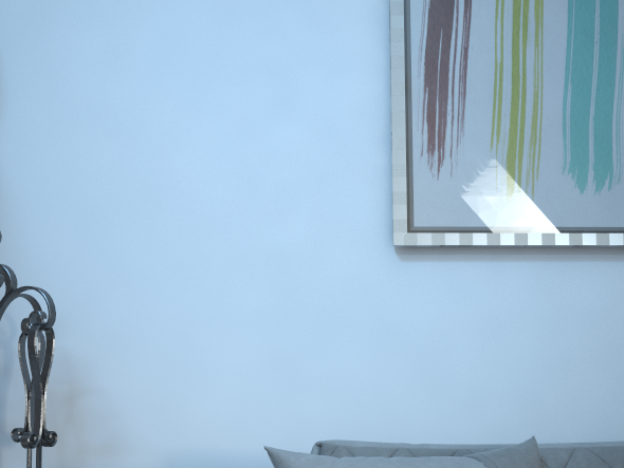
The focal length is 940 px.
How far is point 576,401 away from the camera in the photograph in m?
2.38

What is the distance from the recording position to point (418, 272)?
2.43 m

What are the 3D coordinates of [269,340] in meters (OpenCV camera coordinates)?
(-0.11, 0.27, 2.39)

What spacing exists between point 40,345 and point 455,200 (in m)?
1.08

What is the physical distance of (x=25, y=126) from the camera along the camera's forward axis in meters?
2.47

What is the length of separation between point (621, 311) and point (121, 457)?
1.34 m

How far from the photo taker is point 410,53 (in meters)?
2.49

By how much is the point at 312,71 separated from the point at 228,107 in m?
0.24

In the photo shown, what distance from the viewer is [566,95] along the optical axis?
2.48m

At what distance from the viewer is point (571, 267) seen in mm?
2437

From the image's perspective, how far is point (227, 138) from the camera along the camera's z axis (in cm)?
247

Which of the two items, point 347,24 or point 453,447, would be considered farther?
point 347,24

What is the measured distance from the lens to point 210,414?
7.73 feet

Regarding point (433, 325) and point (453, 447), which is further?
point (433, 325)

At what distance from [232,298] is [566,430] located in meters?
0.93

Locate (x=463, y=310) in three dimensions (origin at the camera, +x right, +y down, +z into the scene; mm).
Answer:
(394, 197, 2413)

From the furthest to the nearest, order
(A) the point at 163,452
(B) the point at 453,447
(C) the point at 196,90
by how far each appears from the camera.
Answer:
(C) the point at 196,90
(A) the point at 163,452
(B) the point at 453,447

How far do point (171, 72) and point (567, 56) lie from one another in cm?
104

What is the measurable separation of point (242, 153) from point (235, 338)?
0.48 metres

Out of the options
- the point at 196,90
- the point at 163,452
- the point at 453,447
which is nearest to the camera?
the point at 453,447

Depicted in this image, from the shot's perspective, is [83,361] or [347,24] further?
[347,24]

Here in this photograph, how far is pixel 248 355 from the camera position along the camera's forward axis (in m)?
2.38

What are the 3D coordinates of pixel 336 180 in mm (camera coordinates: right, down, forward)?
(66, -140, 2462)
